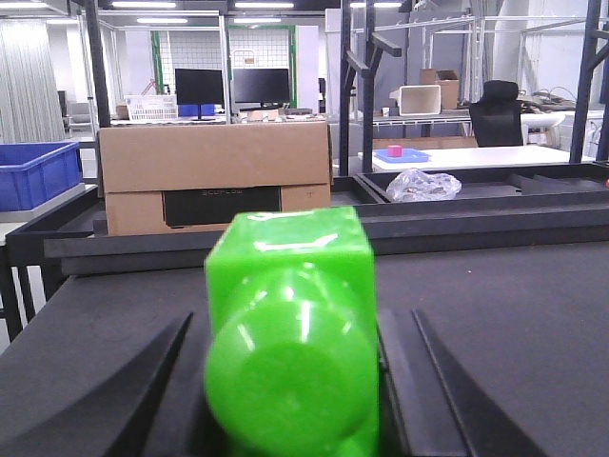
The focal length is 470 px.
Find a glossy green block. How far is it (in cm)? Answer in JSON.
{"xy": [290, 276], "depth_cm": 8.9}
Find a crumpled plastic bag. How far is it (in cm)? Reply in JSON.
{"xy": [424, 184], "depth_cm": 174.0}
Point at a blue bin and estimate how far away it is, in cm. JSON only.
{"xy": [39, 170], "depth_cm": 148.6}
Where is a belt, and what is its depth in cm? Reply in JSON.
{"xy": [495, 305], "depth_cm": 78.1}
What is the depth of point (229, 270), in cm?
9.5
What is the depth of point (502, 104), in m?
3.006
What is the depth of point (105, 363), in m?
0.651
